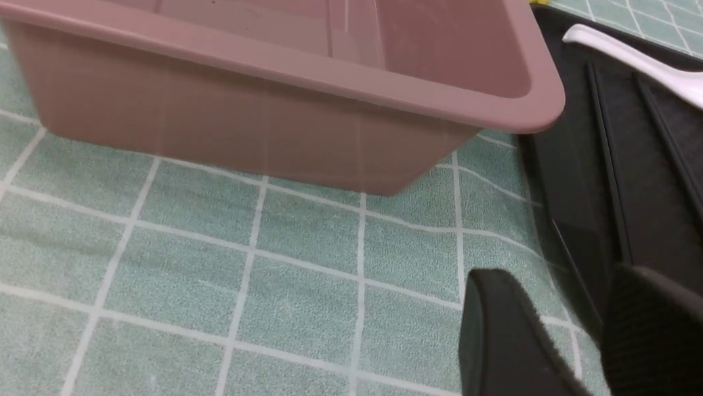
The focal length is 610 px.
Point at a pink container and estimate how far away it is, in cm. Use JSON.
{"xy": [267, 55], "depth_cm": 19.4}
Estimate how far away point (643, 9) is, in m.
0.56
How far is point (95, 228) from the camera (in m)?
0.23
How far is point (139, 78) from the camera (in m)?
0.21
